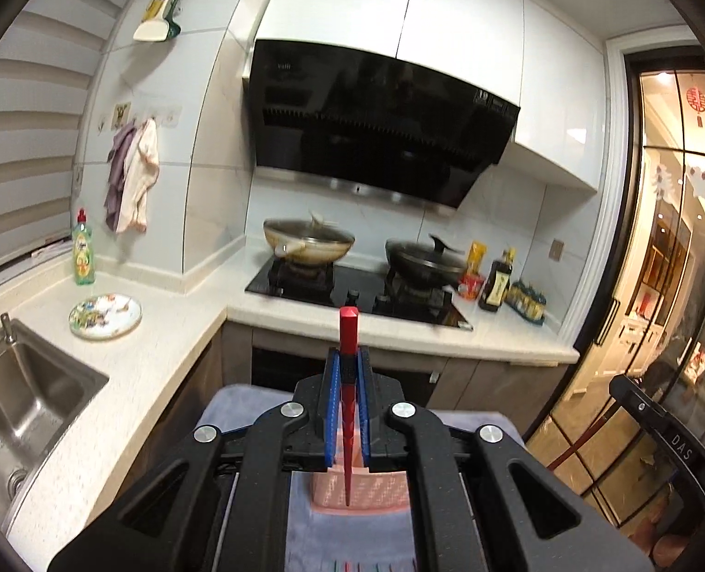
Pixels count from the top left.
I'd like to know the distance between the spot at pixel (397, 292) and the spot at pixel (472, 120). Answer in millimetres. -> 667
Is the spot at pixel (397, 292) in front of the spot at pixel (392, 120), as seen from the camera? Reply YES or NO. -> NO
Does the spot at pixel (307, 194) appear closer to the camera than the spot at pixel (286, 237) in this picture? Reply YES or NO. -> NO
